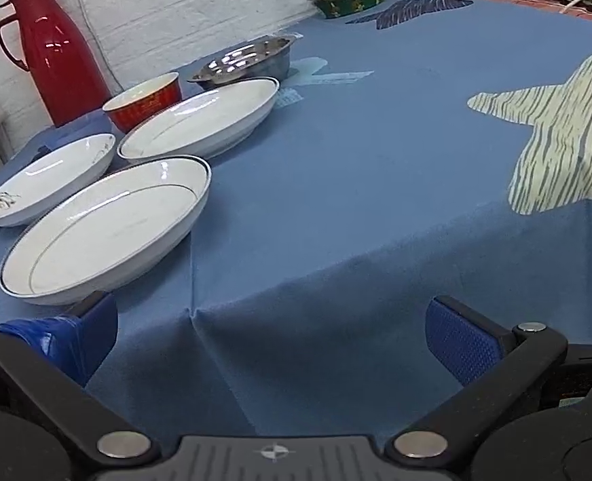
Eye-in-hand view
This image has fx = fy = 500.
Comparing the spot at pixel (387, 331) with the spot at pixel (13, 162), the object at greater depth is the spot at pixel (13, 162).
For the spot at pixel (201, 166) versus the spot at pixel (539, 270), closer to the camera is the spot at pixel (539, 270).
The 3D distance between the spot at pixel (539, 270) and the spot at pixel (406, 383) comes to 10.3 centimeters.
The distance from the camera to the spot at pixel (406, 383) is 29.4 centimeters.
